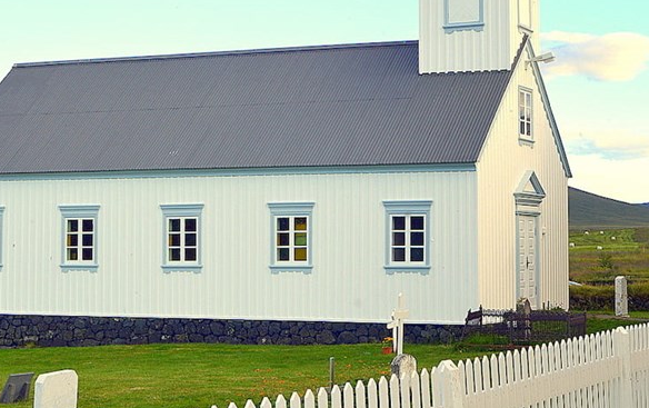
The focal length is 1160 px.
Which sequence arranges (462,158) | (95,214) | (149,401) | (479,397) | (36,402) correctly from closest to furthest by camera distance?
1. (36,402)
2. (479,397)
3. (149,401)
4. (462,158)
5. (95,214)

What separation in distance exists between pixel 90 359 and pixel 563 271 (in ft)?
44.5

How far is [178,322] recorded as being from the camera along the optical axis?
3093 centimetres

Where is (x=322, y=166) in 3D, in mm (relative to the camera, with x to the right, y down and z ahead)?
(-39, -943, 28897)

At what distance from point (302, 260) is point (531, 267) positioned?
20.4 feet

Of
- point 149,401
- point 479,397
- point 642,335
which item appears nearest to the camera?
point 479,397

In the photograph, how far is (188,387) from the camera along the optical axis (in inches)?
804

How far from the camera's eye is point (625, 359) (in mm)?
11188

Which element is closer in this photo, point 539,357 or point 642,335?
point 539,357

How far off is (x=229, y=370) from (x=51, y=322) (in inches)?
422

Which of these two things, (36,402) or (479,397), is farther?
(479,397)

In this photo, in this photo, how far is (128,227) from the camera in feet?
103

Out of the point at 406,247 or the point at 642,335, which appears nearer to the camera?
the point at 642,335

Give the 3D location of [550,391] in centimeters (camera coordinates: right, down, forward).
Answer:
(192, 160, 979)

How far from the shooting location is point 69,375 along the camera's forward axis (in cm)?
742

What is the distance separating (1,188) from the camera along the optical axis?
33.3 metres

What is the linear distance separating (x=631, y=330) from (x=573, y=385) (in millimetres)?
1495

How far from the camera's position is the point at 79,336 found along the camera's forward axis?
32174 millimetres

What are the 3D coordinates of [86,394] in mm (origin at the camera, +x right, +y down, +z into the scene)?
(-4007, 3198, 19975)

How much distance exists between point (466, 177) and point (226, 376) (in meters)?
8.16

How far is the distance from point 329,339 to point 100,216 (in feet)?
24.8

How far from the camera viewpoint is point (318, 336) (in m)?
29.0

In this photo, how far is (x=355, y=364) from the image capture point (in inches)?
927
